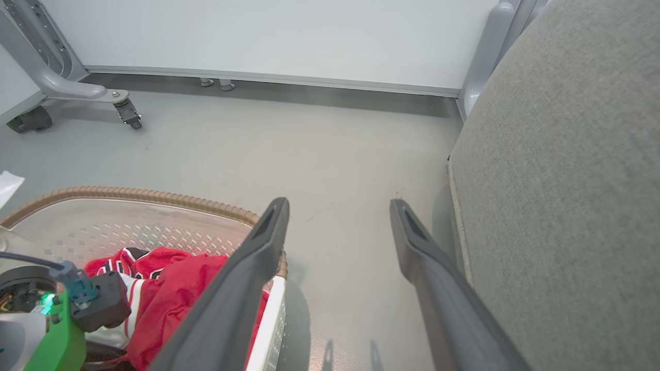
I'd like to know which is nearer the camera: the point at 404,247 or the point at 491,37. point at 404,247
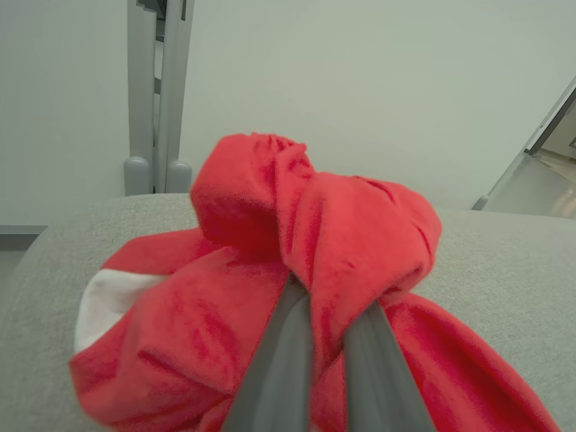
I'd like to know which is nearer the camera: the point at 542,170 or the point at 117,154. point at 117,154
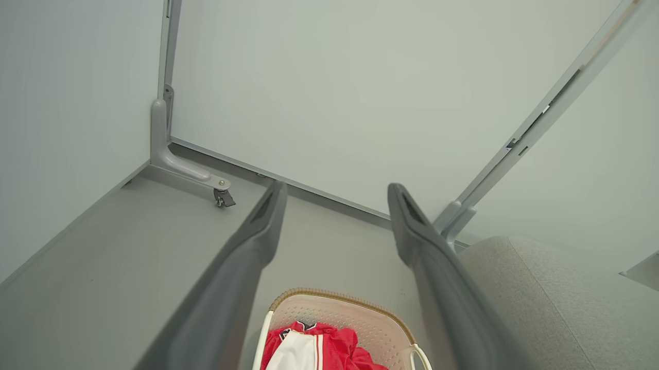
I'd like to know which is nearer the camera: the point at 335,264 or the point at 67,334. point at 67,334
